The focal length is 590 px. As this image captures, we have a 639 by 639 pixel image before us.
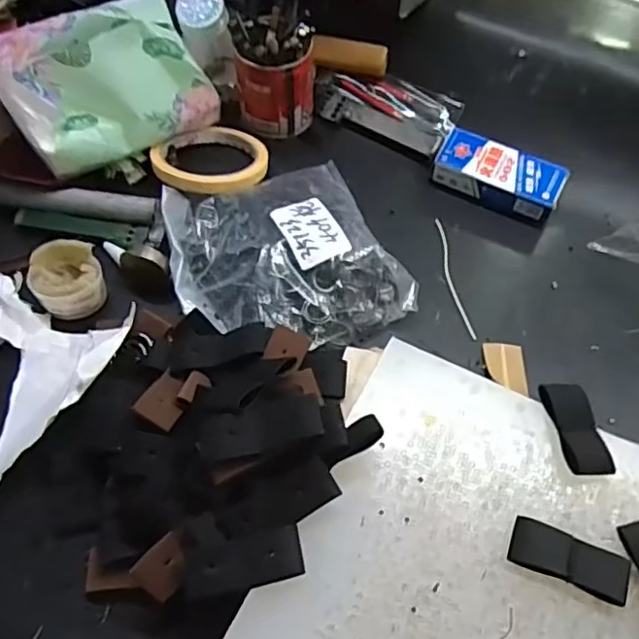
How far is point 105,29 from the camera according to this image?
0.455 meters

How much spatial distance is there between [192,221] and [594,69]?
13.80 inches

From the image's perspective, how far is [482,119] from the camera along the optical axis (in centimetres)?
53.0

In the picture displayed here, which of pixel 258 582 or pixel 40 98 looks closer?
pixel 258 582

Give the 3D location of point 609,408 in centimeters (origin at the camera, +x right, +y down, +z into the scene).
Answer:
(20.4, 6.3, 39.9)

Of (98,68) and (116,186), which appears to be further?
(116,186)

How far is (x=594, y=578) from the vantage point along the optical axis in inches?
11.15

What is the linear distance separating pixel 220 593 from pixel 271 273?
0.698 feet

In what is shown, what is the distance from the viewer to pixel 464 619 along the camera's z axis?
0.913 feet

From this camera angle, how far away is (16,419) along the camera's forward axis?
383 mm

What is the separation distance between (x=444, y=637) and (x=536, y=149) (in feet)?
1.359

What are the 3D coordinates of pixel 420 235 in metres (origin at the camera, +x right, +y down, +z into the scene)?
(0.083, -0.066, 0.488)

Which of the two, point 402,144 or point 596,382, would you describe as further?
point 402,144

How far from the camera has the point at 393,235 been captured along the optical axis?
48.6 centimetres

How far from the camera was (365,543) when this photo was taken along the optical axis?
29.9cm

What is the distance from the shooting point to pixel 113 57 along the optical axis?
17.86 inches

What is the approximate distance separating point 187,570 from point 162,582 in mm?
19

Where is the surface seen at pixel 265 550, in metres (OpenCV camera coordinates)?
(-0.028, 0.121, 0.293)

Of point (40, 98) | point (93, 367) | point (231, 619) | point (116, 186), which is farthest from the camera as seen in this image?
point (116, 186)

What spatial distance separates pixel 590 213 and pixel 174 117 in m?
0.355

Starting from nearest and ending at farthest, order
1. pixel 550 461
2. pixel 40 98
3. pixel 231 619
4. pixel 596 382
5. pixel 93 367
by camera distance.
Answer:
pixel 231 619, pixel 550 461, pixel 93 367, pixel 596 382, pixel 40 98

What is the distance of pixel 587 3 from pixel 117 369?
20.12 inches

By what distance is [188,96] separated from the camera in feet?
1.637
